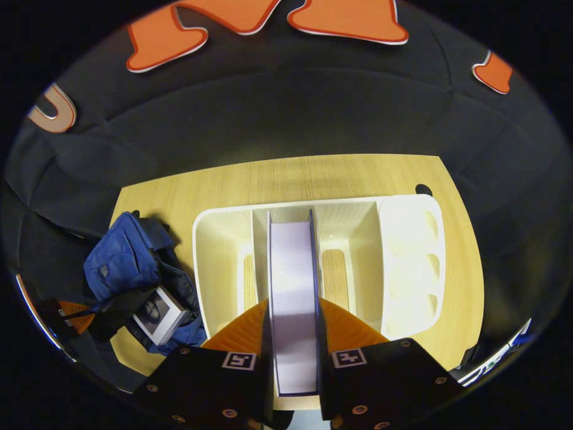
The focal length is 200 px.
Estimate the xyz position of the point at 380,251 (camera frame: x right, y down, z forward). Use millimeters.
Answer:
(120, 52, 226)

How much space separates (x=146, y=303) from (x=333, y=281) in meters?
0.41

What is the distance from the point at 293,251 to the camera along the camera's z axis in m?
0.14

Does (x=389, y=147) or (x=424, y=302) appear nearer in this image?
(x=424, y=302)

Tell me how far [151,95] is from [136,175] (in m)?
0.35

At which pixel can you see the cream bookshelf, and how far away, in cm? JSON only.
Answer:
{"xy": [217, 250], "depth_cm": 30.6}

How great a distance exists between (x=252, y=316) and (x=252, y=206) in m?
0.15

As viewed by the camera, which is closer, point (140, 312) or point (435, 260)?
point (435, 260)

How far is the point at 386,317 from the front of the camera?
0.20 m

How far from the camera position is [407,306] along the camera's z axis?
199 mm

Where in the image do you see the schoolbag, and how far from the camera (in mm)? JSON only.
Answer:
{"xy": [123, 263], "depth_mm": 313}

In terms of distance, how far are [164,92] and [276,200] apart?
35.3 cm

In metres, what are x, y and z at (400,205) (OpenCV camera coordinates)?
(0.148, -0.014, 0.225)

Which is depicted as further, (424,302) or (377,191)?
(377,191)

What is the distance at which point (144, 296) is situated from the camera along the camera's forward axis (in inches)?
10.57

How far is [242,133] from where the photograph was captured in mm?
358

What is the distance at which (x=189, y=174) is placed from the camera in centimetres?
51.3

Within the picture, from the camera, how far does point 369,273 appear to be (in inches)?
10.60

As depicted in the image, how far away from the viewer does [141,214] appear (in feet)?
1.59
